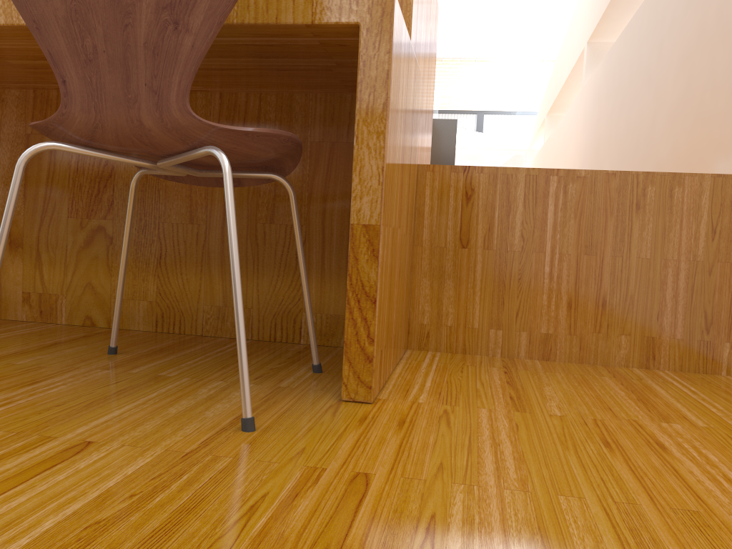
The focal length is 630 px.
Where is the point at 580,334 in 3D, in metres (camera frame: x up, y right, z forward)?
(-0.13, 0.46, 1.36)

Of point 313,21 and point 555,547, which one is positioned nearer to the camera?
point 555,547

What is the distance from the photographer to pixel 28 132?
152 cm

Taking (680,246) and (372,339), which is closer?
(372,339)

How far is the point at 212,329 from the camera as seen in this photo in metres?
1.46

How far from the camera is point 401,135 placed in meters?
1.09

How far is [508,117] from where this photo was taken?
8380 millimetres

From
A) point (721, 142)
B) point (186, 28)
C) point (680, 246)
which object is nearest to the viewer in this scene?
point (186, 28)

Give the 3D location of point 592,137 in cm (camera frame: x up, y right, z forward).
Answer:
(73, 120, 336)

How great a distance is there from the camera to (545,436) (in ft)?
2.74

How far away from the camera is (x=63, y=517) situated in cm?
54

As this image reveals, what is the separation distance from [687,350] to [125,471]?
3.76 feet

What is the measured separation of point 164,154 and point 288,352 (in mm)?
550

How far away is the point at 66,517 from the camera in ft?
1.76

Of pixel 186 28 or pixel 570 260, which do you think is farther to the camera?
pixel 570 260

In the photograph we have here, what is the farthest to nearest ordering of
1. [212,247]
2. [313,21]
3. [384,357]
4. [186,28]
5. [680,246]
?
[212,247]
[680,246]
[384,357]
[313,21]
[186,28]

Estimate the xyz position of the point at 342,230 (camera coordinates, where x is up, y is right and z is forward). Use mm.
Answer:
(97, -53, 1401)

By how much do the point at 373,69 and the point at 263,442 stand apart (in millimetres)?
541

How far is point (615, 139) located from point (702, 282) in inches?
64.6

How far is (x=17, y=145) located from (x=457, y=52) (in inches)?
303

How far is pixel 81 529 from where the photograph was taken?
52cm

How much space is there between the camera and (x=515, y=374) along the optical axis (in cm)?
122

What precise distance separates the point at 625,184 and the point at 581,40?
3.06 metres
